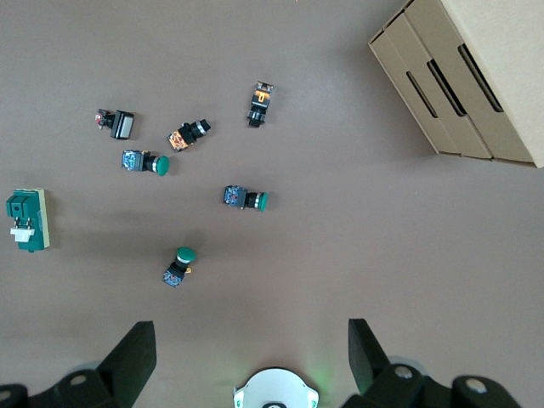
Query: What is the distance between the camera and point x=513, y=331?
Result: 0.693 m
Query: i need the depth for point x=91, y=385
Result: 0.100 m
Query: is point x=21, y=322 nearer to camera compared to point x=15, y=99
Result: No
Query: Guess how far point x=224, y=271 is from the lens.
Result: 0.678 m
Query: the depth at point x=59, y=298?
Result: 0.700 m
